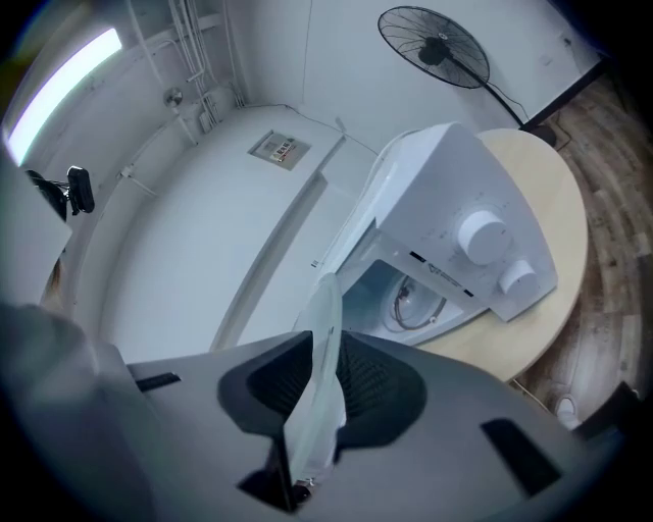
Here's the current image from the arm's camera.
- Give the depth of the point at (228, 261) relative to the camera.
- Approximately 111 centimeters.
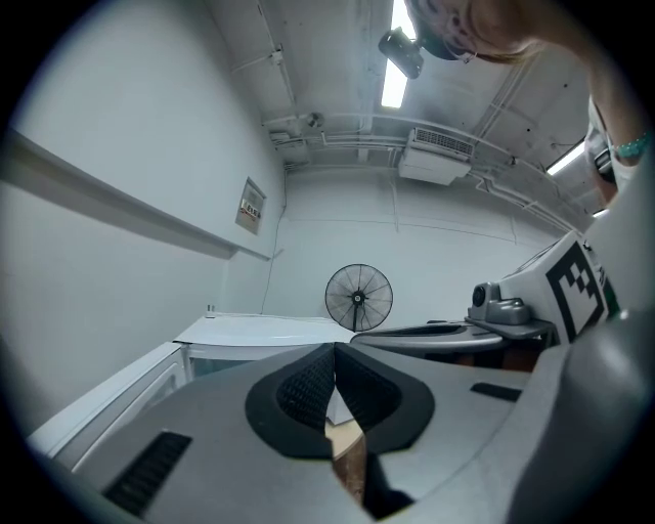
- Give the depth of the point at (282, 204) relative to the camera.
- Approximately 232 centimeters.
